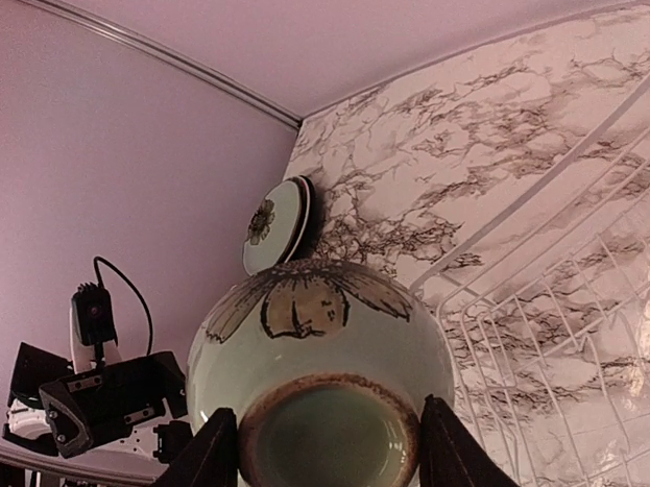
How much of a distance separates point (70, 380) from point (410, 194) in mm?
447

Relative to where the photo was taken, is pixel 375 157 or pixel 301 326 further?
pixel 375 157

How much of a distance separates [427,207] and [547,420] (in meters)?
0.29

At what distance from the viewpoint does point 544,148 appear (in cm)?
32.2

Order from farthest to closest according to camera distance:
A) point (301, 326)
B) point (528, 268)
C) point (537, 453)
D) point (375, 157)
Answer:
point (375, 157) > point (528, 268) > point (537, 453) > point (301, 326)

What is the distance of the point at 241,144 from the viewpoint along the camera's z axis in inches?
33.56

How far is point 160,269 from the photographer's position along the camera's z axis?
0.75 metres

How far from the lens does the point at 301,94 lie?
786 millimetres

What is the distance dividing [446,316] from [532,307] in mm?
99

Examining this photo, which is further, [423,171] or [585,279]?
[423,171]

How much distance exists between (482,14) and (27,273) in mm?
947

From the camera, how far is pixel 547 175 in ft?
1.02

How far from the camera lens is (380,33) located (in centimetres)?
51.6

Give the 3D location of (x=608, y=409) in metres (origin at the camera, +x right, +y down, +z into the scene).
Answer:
(0.223, 0.130, 0.200)

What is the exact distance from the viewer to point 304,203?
2.013 feet

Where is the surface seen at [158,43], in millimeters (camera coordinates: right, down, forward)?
(-389, -469, 690)

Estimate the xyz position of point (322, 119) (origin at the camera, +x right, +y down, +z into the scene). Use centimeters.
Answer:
(-0.4, -27.4, 76.4)

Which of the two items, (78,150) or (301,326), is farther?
(78,150)

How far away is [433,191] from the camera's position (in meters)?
0.44

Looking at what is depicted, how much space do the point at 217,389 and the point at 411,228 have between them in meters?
0.38

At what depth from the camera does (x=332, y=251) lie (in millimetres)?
571

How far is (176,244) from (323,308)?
73.8cm

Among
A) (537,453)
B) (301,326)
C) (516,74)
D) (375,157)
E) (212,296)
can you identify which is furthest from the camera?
(212,296)
